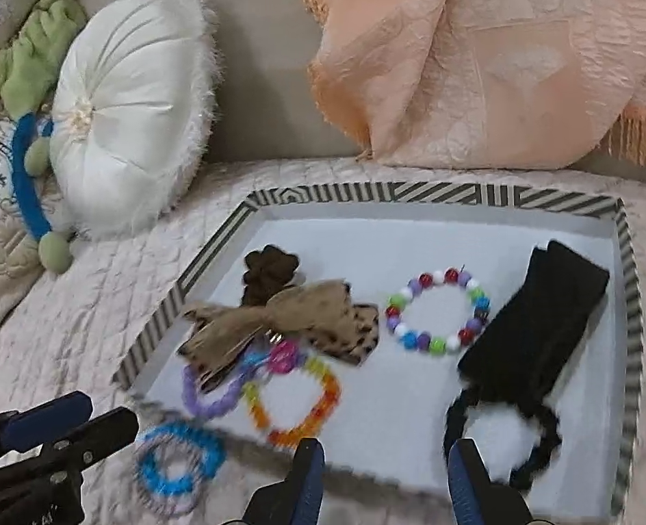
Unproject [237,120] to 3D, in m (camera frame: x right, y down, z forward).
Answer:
(-0.130, -0.215, 0.599)

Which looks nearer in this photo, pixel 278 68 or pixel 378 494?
pixel 378 494

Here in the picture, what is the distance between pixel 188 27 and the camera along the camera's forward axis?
0.470 meters

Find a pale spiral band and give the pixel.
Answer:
(177,462)

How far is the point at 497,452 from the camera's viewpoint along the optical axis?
18.3 cm

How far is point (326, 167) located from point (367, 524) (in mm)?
412

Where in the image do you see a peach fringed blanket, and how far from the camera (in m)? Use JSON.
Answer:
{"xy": [547, 17], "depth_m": 0.273}

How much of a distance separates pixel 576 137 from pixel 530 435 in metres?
0.262

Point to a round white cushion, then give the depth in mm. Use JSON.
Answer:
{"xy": [129, 113], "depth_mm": 476}

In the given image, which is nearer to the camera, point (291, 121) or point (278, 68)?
point (278, 68)

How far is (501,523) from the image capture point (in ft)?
0.225

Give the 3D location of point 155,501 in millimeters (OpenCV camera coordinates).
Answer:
(-114, 146, 226)

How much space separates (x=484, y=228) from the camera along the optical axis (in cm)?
31.1

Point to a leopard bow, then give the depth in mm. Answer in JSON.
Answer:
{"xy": [280, 318], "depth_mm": 272}

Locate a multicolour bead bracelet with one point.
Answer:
(434, 311)

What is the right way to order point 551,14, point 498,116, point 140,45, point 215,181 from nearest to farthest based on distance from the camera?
point 551,14 → point 498,116 → point 140,45 → point 215,181

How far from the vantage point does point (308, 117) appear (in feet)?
1.762

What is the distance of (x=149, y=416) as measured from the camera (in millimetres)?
286

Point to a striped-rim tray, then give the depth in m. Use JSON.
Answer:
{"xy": [627, 339], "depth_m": 0.182}

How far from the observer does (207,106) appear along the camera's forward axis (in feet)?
1.592

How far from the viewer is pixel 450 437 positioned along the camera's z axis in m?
0.191

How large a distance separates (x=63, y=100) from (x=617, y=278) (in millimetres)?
761

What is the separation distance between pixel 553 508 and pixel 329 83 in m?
0.408
